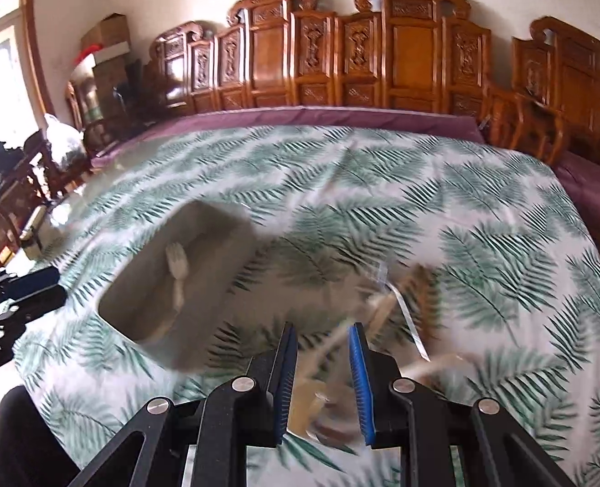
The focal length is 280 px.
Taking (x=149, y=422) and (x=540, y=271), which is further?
(x=540, y=271)

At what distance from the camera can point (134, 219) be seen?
47.7 centimetres

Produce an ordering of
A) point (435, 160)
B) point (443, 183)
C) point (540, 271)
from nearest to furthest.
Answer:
point (540, 271) < point (443, 183) < point (435, 160)

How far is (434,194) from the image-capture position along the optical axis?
40.5 cm

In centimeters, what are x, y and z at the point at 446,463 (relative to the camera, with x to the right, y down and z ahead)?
(3.3, 5.0, 4.3)

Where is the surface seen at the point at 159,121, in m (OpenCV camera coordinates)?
(-0.959, -0.832, 1.610)

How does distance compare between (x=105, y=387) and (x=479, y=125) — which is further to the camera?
(x=479, y=125)

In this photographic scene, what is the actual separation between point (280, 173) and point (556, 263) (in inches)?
18.81

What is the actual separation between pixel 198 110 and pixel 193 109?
44mm

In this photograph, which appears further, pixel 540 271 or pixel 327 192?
pixel 327 192

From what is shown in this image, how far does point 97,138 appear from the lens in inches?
54.14

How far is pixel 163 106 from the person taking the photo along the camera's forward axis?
5.281ft

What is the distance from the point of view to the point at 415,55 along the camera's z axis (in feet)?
3.10

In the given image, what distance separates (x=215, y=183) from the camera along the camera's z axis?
51.6 centimetres

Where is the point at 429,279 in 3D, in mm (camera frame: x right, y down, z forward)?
(143, 39, 287)

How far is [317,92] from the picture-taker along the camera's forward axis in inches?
47.81

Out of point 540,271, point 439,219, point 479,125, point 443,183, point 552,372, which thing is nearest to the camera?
point 552,372

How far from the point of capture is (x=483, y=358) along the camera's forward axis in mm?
207

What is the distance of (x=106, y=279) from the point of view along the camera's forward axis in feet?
1.19

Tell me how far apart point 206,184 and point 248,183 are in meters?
0.10

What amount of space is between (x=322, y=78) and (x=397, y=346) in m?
1.28

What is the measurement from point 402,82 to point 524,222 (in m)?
0.98

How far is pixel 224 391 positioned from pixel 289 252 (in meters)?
0.28
